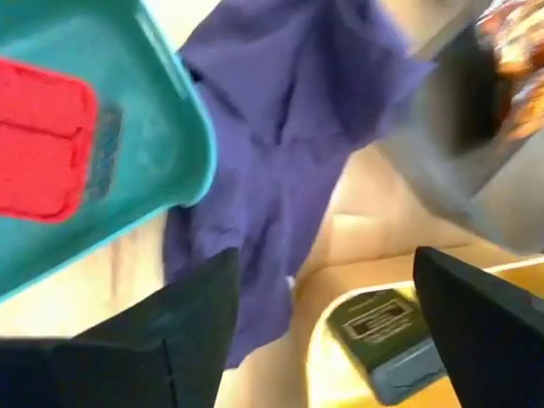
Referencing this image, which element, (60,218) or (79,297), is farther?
(79,297)

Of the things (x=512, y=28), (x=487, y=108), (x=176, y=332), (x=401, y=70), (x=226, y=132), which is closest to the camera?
(x=176, y=332)

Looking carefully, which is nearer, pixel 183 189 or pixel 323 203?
pixel 183 189

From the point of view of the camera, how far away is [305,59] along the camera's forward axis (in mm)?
207

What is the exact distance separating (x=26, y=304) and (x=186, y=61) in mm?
192

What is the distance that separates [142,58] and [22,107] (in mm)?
93

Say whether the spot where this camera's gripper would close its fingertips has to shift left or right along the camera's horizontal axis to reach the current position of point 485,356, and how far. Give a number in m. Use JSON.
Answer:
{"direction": "right", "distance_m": 0.027}

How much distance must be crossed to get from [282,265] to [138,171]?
114 millimetres

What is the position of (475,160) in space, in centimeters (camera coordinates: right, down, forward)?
(17.1, -3.7, 29.9)

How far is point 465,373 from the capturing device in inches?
3.11

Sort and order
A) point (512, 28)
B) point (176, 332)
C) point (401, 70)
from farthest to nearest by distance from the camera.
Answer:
point (512, 28) > point (401, 70) > point (176, 332)

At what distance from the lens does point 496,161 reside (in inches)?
11.94

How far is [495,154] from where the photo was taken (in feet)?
0.991

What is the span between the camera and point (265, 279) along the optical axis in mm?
241

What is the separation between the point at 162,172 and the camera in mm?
251

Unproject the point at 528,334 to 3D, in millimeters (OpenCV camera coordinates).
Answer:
(44, 22, 60)

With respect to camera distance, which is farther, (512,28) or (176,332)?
(512,28)

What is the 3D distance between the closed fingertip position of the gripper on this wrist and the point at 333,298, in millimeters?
109

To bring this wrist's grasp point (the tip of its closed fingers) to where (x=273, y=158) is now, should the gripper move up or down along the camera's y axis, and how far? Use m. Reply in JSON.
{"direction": "up", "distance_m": 0.046}

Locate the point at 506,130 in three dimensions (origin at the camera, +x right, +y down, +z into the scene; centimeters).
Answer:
(16.2, -5.0, 24.4)

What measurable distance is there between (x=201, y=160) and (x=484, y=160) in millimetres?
239

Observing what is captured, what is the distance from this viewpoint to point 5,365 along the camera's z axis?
3.6cm

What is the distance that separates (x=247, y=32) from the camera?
0.693 ft

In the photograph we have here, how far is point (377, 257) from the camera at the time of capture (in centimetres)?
29.6

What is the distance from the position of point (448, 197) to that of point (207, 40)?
0.724 ft

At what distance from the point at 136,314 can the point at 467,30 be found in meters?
0.255

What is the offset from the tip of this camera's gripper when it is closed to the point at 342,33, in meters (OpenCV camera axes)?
(0.018, -0.102, 0.069)
